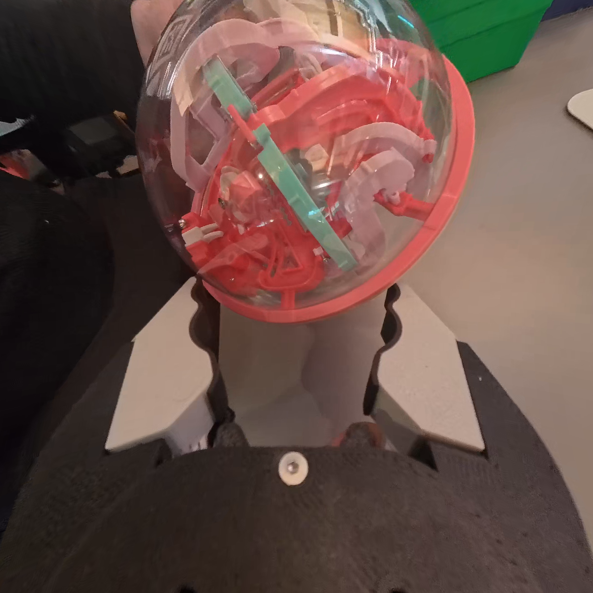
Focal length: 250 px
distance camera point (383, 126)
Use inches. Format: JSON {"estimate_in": 3.3}
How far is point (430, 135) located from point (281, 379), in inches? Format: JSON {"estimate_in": 6.8}
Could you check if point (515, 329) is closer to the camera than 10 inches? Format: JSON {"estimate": true}
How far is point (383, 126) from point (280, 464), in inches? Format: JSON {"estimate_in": 4.0}
